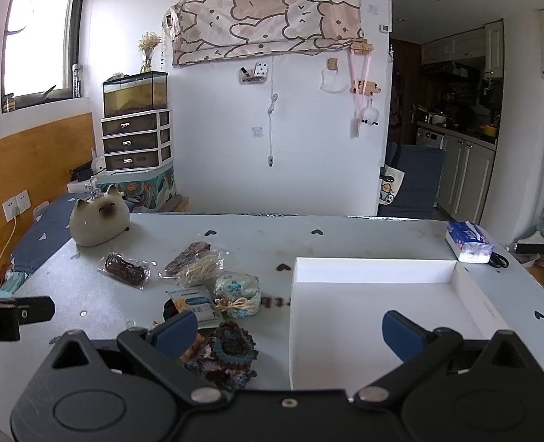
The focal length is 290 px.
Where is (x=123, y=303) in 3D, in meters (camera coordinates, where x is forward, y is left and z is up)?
(0.446, 0.266, -0.141)

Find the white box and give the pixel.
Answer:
(378,314)

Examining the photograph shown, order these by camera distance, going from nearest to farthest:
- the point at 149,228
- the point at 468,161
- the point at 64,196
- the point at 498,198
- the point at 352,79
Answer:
the point at 149,228, the point at 64,196, the point at 352,79, the point at 498,198, the point at 468,161

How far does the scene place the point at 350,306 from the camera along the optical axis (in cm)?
44.0

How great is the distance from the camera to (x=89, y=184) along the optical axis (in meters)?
1.27

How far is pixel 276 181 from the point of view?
1.56 m

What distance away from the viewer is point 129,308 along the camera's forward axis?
0.44m

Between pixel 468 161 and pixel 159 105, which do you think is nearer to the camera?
pixel 159 105

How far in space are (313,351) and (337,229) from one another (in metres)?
0.40

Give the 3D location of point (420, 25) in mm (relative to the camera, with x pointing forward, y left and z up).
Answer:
(2087, -1419, 2016)

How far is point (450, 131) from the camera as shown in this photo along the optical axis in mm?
2346

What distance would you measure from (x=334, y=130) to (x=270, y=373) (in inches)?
52.09

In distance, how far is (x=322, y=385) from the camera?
306 mm

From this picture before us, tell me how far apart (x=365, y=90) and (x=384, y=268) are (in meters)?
1.14

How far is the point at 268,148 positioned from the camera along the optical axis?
1492mm

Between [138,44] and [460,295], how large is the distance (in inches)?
68.99

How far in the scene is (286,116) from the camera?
1.41 metres

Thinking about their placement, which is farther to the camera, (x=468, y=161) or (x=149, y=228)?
(x=468, y=161)
